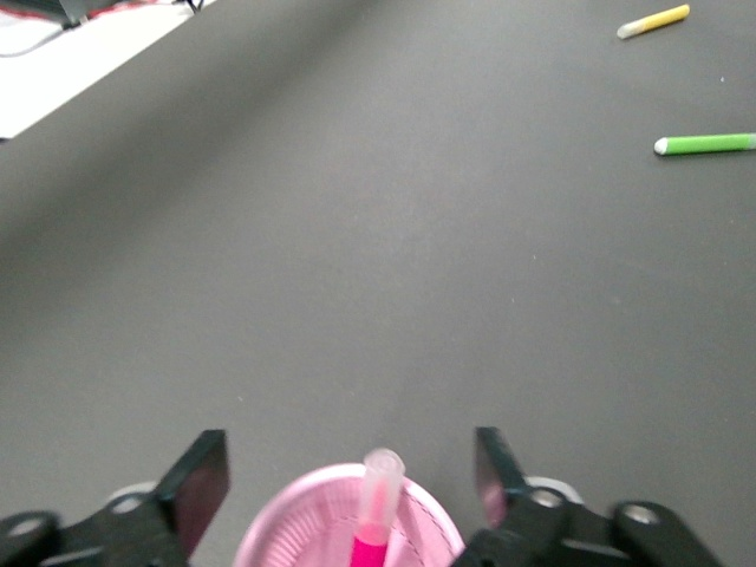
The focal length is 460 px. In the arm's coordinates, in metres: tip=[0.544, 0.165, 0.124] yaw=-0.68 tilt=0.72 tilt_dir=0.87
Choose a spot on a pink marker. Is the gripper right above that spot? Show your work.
Pink marker: pixel (378, 506)
Going straight down, the gripper lands at: (356, 483)
Gap right in the picture ≈ 0.010 m
Gap up in the picture ≈ -0.007 m
Picture right, in the arm's axes = (cos(yaw), sin(yaw)) = (cos(-0.68), sin(-0.68)) = (0.778, -0.629)
Picture up, in the arm's axes = (-sin(yaw), cos(yaw)) = (0.629, 0.778)
Move = gap right * picture right + gap up * picture up = 0.010 * (0.778, -0.629) + (-0.007) * (0.629, 0.778) = (0.003, -0.012) m
Target = tip + move = (0.544, 0.165) + (0.003, -0.012) = (0.547, 0.153) m
Length of the move = sqrt(0.003^2 + (-0.012)^2) = 0.012 m
Lined up (within 0.02 m)? 0.012 < 0.02, so yes
